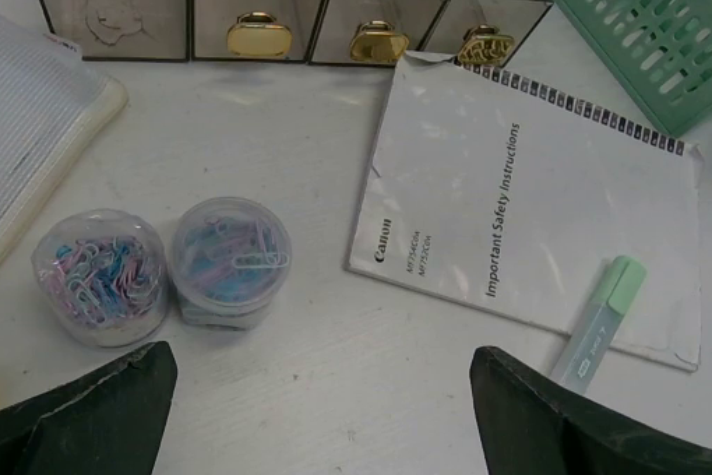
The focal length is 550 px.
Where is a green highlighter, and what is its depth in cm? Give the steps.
Location: (606, 310)
Edge pixels: (583, 315), (615, 331)
Size in pixels = sqrt((615 - 583)**2 + (331 - 315)**2) = 36 px
Real size ~ 2.2 cm
Distance from the camera = focal length * real size / size in pixels = 550 * 2.2 / 36 = 33.6 cm
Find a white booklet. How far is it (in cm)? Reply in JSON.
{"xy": [510, 186], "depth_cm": 38.0}
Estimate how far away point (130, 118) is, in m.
0.334
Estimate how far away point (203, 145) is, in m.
0.340
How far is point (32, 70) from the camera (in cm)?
32.2
